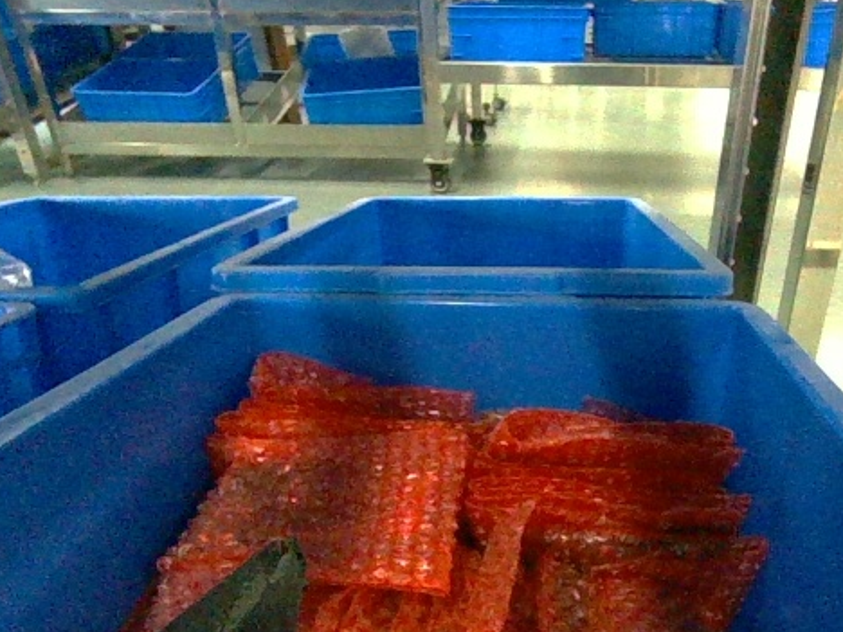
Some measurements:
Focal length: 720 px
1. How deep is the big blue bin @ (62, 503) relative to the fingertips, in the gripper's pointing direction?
Approx. 6.1 inches.
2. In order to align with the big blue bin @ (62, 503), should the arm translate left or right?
Left.
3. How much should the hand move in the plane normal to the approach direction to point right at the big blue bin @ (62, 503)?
8.0 inches to the left, 4.6 inches down.
